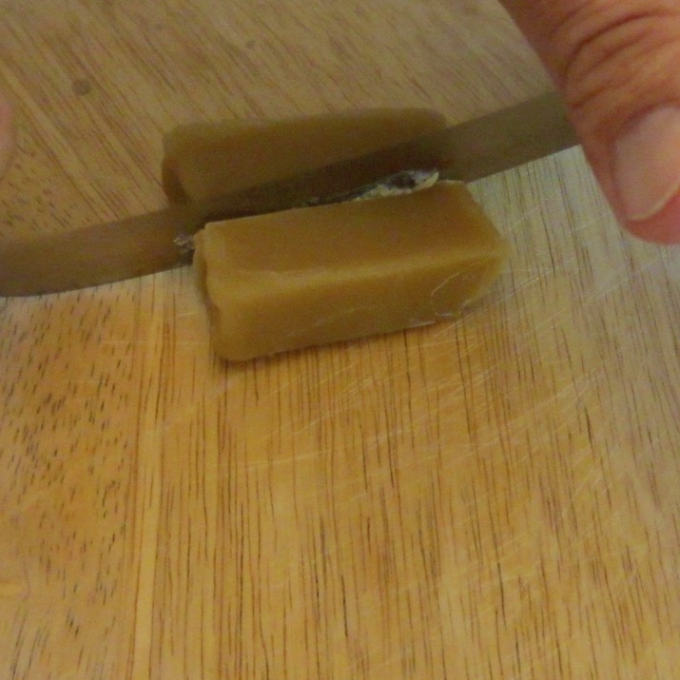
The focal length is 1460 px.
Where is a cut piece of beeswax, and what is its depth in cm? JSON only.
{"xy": [343, 267], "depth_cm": 22.1}
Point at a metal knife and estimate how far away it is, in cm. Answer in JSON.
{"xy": [288, 191], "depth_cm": 23.8}
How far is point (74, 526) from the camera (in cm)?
21.3
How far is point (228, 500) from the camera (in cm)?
21.6
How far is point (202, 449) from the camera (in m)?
0.222
